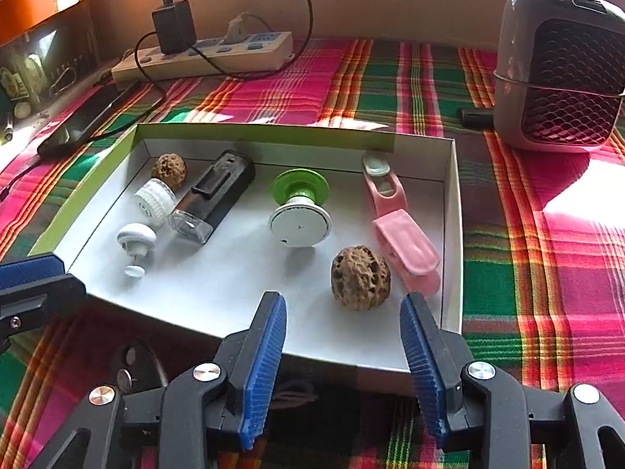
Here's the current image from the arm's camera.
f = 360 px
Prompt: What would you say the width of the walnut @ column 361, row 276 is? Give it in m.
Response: 0.028 m

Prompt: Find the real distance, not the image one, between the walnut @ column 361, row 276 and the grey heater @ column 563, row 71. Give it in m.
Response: 0.200 m

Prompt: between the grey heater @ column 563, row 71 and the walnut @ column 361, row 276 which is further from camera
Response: The grey heater

